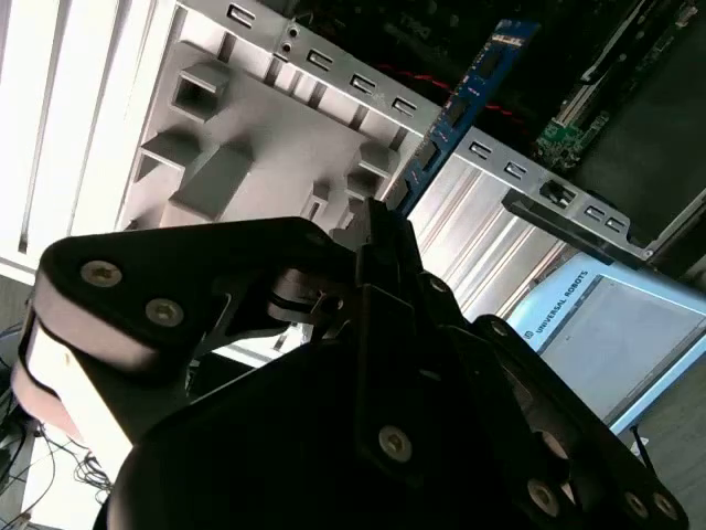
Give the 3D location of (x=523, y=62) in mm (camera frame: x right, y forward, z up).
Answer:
(132, 334, 153)

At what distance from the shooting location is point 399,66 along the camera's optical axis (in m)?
0.337

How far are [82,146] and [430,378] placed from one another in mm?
402

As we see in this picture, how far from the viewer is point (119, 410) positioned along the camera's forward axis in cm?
6.8

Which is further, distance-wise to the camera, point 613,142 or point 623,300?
point 623,300

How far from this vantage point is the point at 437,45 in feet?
1.081

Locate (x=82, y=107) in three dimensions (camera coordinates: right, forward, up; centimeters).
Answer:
(-22.7, 36.4, 12.9)

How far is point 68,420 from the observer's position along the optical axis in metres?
0.086

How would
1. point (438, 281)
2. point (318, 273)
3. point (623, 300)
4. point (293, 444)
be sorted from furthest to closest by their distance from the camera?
1. point (623, 300)
2. point (438, 281)
3. point (318, 273)
4. point (293, 444)

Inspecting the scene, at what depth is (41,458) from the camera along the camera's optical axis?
1.714 metres

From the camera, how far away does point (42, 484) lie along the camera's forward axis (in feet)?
5.896

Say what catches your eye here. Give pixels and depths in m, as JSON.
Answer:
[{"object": "ram", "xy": [474, 83], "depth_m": 0.152}]

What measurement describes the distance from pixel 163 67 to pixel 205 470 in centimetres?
36.8

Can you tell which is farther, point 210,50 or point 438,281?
point 210,50

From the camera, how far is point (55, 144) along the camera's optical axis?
0.380 m

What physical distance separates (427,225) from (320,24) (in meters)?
0.200

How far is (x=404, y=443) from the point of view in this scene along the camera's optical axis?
6.8 centimetres

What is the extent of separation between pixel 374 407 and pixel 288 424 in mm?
14
